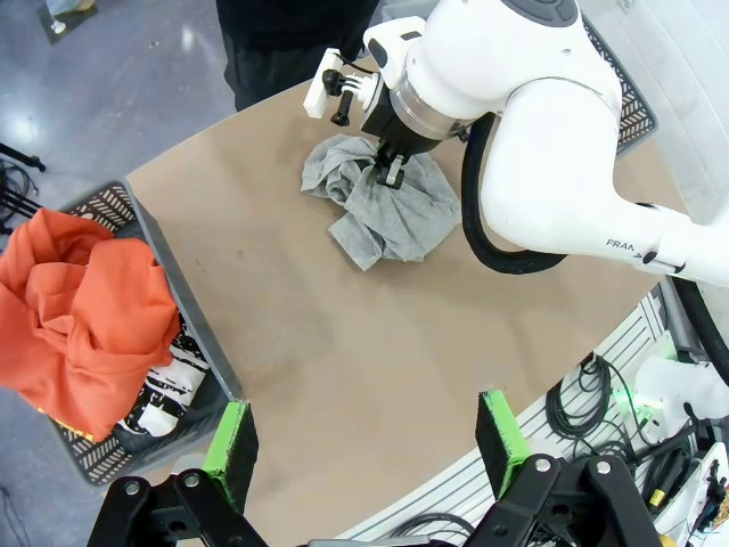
Measured from the camera, the spot at pixel (579, 48) is 22.4 centimeters away.
From the spot at pixel (234, 229) to the spot at pixel (459, 283) it is 32.1 centimeters.
Relative to the camera, the spot at pixel (459, 283) sits at a depth of 57.5 centimeters.
The spot at pixel (51, 496) sits 113.7 centimeters from the camera.
